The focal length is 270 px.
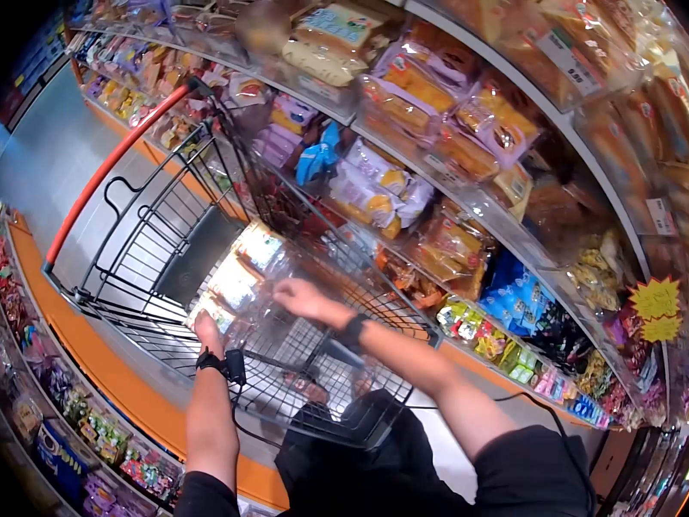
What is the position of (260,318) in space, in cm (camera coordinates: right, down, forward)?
(-27.3, 19.2, 80.9)

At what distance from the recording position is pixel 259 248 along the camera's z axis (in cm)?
72.9

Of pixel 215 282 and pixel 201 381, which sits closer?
pixel 201 381

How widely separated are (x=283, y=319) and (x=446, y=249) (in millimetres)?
571

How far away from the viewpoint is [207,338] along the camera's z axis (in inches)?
18.27

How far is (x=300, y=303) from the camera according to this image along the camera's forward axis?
1.542 feet

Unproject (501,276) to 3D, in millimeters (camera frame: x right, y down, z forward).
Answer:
(409, 47, 605)

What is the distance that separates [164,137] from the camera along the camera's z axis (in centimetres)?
80.8

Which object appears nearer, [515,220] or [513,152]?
[513,152]

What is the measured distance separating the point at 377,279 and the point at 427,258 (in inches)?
10.71

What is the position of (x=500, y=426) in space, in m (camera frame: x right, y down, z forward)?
(0.166, 0.182, 0.206)

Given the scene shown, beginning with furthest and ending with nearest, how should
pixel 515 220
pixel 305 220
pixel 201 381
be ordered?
pixel 305 220, pixel 515 220, pixel 201 381

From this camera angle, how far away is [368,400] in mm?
702

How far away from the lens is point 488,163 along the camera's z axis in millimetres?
326

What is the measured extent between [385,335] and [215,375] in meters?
0.302

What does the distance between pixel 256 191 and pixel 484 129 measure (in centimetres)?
68.1

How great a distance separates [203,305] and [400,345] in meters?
0.554

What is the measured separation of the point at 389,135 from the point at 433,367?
37.5cm

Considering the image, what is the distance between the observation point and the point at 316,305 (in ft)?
1.496

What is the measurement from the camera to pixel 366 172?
606mm

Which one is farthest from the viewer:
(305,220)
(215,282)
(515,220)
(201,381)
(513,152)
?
(305,220)

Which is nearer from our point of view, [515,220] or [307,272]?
[515,220]

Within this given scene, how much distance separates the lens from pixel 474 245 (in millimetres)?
583
